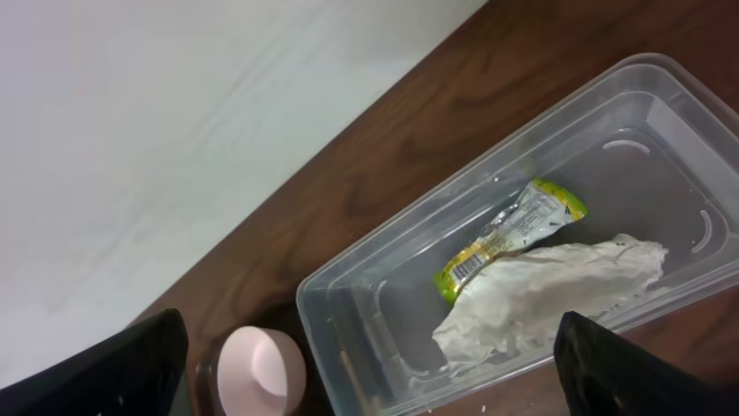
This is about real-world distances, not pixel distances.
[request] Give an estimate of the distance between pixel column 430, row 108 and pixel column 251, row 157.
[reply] The distance is about 8.3 inches.
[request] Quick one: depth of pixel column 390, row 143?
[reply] It's about 16.5 inches away.
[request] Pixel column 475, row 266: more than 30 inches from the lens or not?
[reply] No
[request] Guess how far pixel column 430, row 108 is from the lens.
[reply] About 15.6 inches.
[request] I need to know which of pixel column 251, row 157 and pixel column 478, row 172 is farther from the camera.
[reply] Pixel column 251, row 157 is deeper.
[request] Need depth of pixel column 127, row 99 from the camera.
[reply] Maybe 12.1 inches.
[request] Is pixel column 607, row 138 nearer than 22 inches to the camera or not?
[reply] Yes
